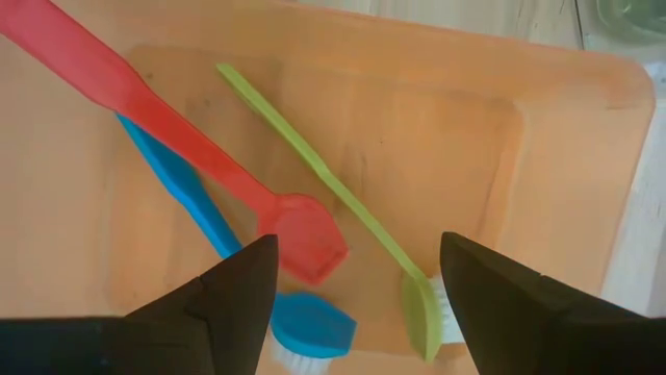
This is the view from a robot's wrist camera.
quick q: the spot at pixel (521, 35) under 30 cm from the cam? Write 1 for yes and 0 for no.
1
Estimate how far from the lens the spot at pixel (449, 72) is. Measure in cm. Roughly is fine.
19
Report the depth value at the spot at pixel (271, 293). Measure in cm. Roughly is fine.
9
Which sits in front relative to the camera, the spot at pixel (39, 65) or the spot at pixel (512, 273)?
spot at pixel (512, 273)
How far is the spot at pixel (633, 113) from where the picture was taken? Measure in cm. Roughly is fine.
20
What is the depth value of the spot at pixel (340, 348)? Measure in cm. Roughly is fine.
18
